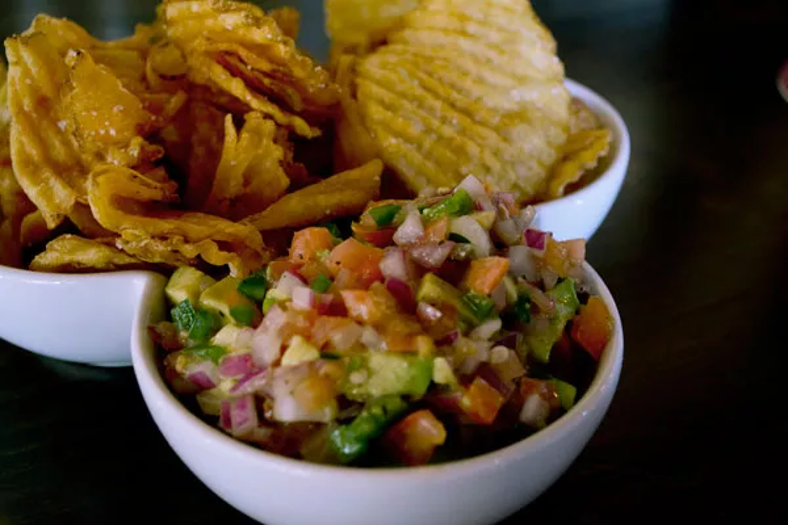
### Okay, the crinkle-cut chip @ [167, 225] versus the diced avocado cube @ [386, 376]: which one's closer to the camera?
The diced avocado cube.

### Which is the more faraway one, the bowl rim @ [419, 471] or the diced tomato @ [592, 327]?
The diced tomato.

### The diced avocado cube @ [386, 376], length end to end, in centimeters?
1.9 cm.

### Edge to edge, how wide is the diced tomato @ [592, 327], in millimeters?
10 mm.

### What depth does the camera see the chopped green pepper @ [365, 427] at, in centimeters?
26.6 cm.

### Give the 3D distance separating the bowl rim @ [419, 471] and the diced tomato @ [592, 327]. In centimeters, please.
6.4 cm.

